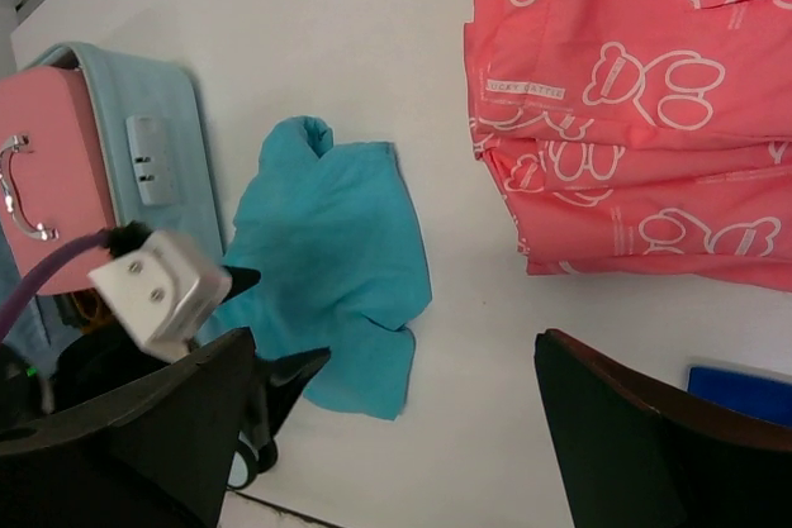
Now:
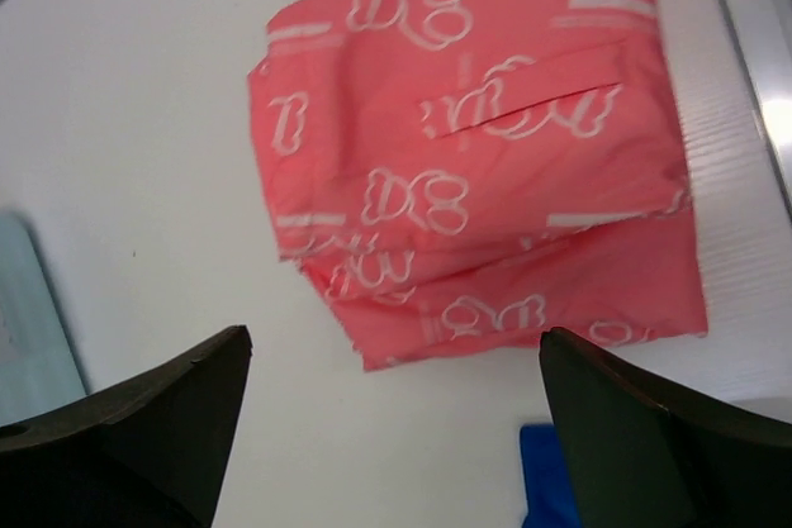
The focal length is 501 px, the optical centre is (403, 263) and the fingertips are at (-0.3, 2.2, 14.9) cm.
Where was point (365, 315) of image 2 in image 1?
[544, 213]
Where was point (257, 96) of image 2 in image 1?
out of view
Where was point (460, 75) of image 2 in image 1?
out of view
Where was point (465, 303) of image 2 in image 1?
[672, 215]
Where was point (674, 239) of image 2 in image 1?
out of view
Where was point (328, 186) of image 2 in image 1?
[556, 52]
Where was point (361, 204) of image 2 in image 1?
[586, 80]
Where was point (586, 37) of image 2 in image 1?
out of view
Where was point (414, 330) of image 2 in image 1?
[602, 237]
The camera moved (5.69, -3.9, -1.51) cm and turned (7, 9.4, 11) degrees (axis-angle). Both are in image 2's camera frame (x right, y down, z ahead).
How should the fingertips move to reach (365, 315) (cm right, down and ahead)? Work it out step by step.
Same point in image 1: (544, 213)
Lens distortion: small
With the camera's turn undone = (544, 213) rotated by (-7, -9.4, -11) degrees = (452, 257)
Disparity in x = 452 - 365 = 87 px
Pixels from centre = 452 - 403 = 49 px
Depth = (focal length * move right - pixels from centre * move ahead) / disparity = (501 * 5.69 - 49 * (-1.51)) / 87 = (2850.69 - (-73.99)) / 87 = 2924.68 / 87 = 33.6 cm
Right of the camera = (x - centre x) * depth / focal length = (365 - 403) * 33.6 / 501 = -2.5 cm
Down from the camera = (y - centre y) * depth / focal length = (315 - 263) * 33.6 / 501 = 3.5 cm
Offset = (right, down, depth) - fingertips = (-2.5, 3.5, 33.6) - (-0.3, 2.2, 14.9) = (-2.2, 1.3, 18.7) cm
Between the fingers? no
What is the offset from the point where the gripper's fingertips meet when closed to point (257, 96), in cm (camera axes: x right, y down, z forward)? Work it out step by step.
Same point in image 1: out of view, so can't triangulate
Estimated depth ~ 28.0 cm
Right of the camera = (x - centre x) * depth / focal length = (257 - 403) * 28.0 / 501 = -8.2 cm
Down from the camera = (y - centre y) * depth / focal length = (96 - 263) * 28.0 / 501 = -9.3 cm
Offset = (right, down, depth) - fingertips = (-8.2, -9.3, 28.0) - (-0.3, 2.2, 14.9) = (-7.9, -11.5, 13.1) cm
Between the fingers? no
